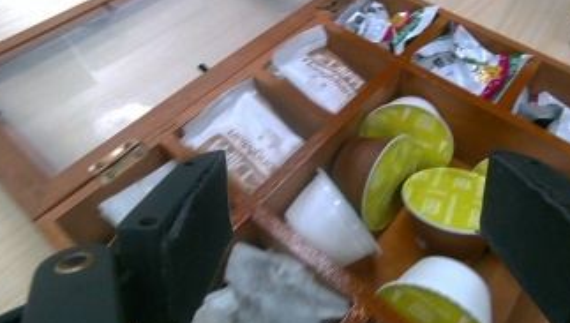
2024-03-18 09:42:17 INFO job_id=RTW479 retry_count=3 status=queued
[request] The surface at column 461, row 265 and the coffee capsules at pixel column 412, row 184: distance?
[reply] 5 centimetres.
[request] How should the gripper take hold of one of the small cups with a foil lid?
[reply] It should grasp the cup gently by its sides so that neither the cup nor its lid is crushed.
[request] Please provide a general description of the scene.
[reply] An open wooden box with several compartments is seen from close above, between dark gripper fingers. Its sections hold capsules with yellow-green lids, white packets with brown print and shiny wrapped items. The box has a clear-paneled lid that is folded open on a light surface.
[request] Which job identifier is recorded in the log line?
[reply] The recorded job identifier is RTW479.
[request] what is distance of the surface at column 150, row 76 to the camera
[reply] 29 centimetres.
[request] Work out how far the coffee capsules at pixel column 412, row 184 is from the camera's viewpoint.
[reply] 20 centimetres.
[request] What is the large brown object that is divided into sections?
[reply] A wooden compartment box
